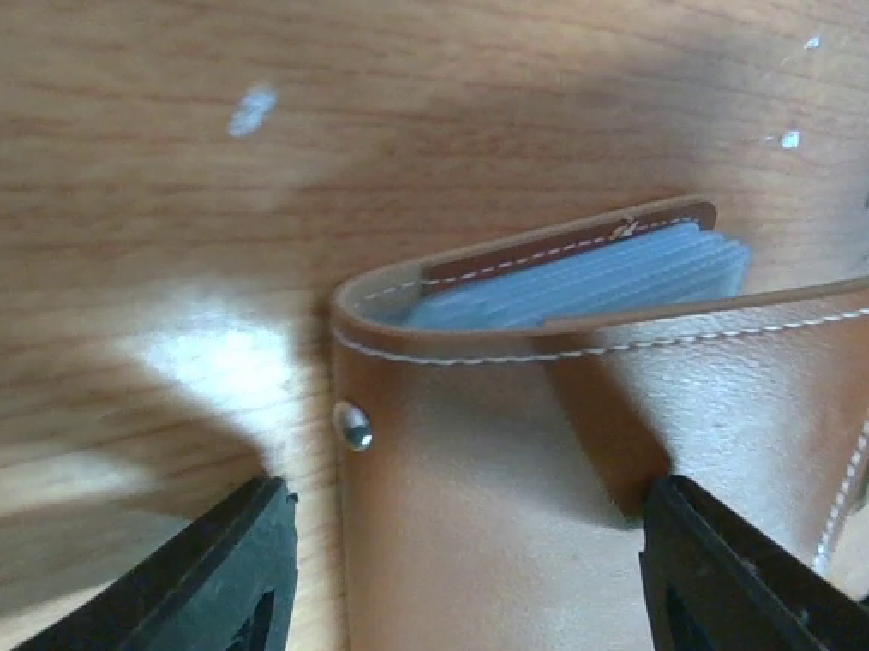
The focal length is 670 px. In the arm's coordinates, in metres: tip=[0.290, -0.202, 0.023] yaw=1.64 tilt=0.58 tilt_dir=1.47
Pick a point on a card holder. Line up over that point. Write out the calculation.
Card holder: at (523, 434)
Spot straight below the gripper: (465, 517)
Gap right in the image ≈ 0.005 m
Gap up in the image ≈ 0.018 m
Image right, in the arm's axes = (cos(yaw), sin(yaw)) = (cos(1.64), sin(1.64)) = (-0.069, 0.998)
Image up, in the arm's axes = (-sin(yaw), cos(yaw)) = (-0.998, -0.069)
Move = gap right · image right + gap up · image up = 0.005 · (-0.069, 0.998) + 0.018 · (-0.998, -0.069) = (-0.018, 0.004) m
New position = tip + move = (0.290, -0.202) + (-0.018, 0.004) = (0.272, -0.198) m
Length of the move = √((-0.018)² + 0.004²) = 0.018 m
Already lined up (within 0.02 m)? 0.018 < 0.02, so yes
